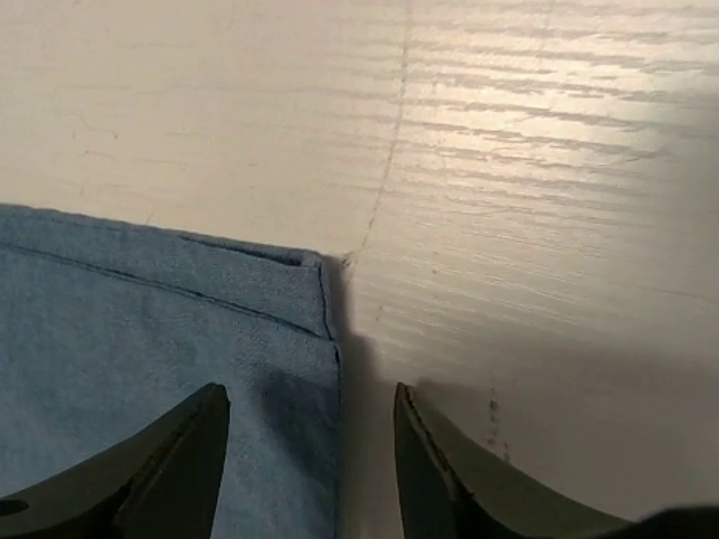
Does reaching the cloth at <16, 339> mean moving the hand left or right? Easy: left.
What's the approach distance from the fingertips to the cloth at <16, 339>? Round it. Still 5 centimeters.
